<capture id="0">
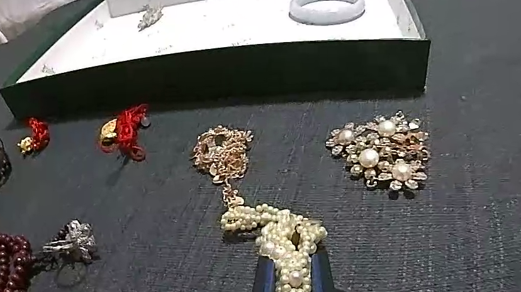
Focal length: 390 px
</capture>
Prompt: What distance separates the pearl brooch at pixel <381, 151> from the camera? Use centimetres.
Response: Approx. 18.1 centimeters.

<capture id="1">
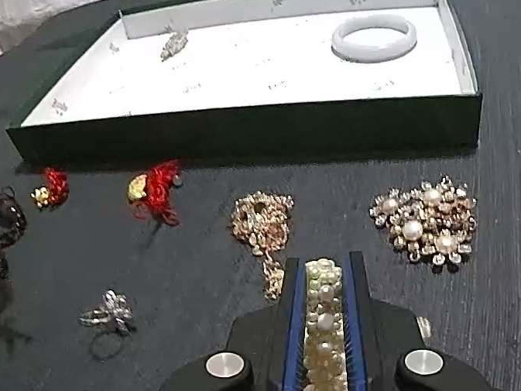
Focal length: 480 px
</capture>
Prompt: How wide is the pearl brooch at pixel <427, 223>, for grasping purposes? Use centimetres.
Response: Approx. 4.3 centimeters.

